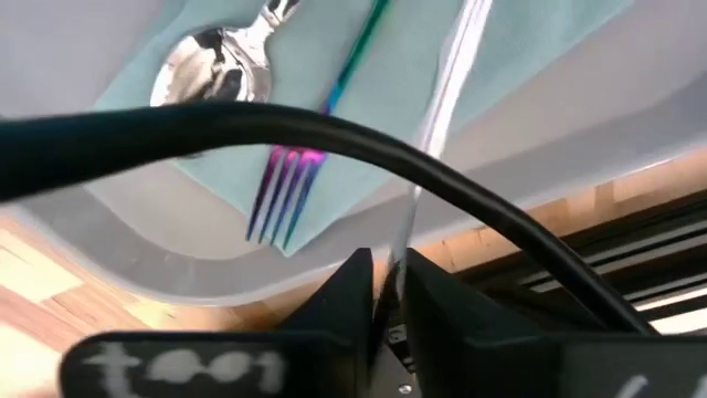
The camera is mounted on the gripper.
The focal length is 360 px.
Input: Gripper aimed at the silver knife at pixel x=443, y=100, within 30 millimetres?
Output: no
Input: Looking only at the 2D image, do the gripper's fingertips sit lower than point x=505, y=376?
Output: no
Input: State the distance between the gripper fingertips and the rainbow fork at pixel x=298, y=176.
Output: approximately 92 millimetres
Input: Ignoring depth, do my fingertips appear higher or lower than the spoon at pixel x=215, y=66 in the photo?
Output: lower
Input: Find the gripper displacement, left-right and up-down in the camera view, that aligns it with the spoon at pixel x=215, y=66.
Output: left by 66 millimetres, up by 58 millimetres
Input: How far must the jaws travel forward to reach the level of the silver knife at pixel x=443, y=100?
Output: approximately 76 millimetres
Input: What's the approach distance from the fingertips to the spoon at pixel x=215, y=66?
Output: approximately 56 millimetres
